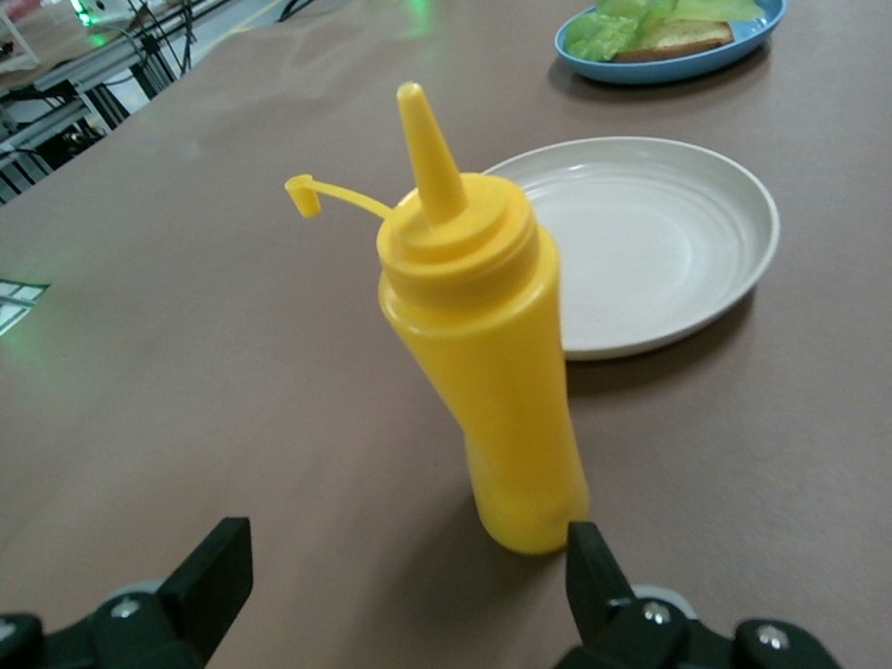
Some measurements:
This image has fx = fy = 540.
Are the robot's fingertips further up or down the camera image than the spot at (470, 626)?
Up
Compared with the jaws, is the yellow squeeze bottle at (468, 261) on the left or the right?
Right
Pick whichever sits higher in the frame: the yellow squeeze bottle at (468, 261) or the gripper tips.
The yellow squeeze bottle at (468, 261)
